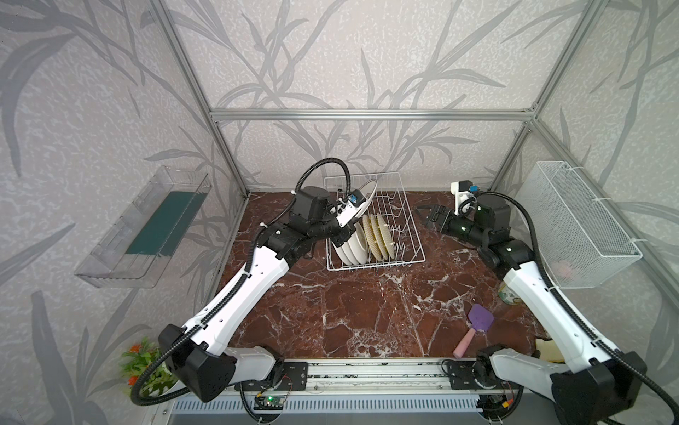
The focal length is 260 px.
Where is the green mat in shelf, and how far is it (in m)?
(179, 211), 0.668 m
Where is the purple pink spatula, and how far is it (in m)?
(479, 318), 0.838 m
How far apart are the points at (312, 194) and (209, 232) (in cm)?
68.2
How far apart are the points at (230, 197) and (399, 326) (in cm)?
88.2
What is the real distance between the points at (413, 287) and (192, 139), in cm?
93.3
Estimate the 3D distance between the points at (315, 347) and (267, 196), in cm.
71.2
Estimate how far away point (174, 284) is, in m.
0.82
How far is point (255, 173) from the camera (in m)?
1.20
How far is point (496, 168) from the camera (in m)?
1.19
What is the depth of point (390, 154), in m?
1.14
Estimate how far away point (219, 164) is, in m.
1.07
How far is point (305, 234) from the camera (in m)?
0.54
